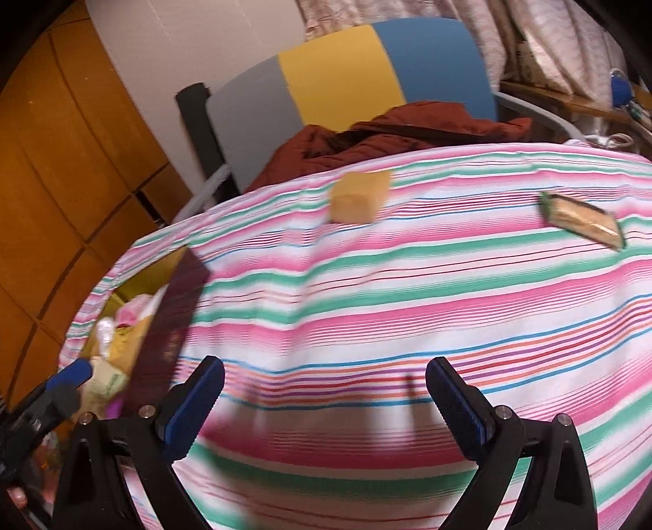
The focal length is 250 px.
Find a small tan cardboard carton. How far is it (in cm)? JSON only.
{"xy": [359, 200], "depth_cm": 24.1}
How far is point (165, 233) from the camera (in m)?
0.584
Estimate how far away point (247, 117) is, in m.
0.798
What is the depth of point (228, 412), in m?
0.164
